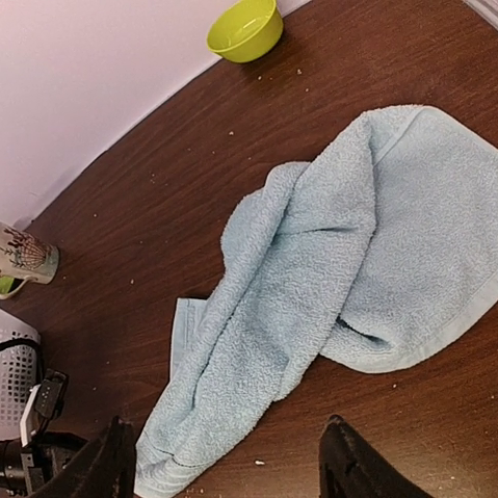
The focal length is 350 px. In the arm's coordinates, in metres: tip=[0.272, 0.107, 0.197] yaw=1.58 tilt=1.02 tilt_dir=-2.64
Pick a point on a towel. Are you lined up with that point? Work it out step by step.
Towel: at (370, 253)
Where the gripper would land, going straight down: (378, 401)
Offset right in the picture ≈ 0.012 m (as if seen from straight overhead; perspective puts the point's pixel left of the landing spot)
Offset up in the picture ≈ 0.114 m
Picture right, in the arm's axes = (cos(yaw), sin(yaw)) = (cos(1.58), sin(1.58)) = (-0.009, 1.000)
Picture up, in the arm's axes = (-sin(yaw), cos(yaw)) = (-1.000, -0.009)
Move = offset right × picture right + offset up × picture up = 0.012 × (-0.009, 1.000) + 0.114 × (-1.000, -0.009) = (-0.114, 0.011) m
New position = tip + move = (0.272, 0.107) + (-0.114, 0.011) = (0.158, 0.118) m
Length of the move = √((-0.114)² + 0.011²) = 0.115 m
Lined up (within 0.02 m)? 0.115 ≥ 0.02, so no
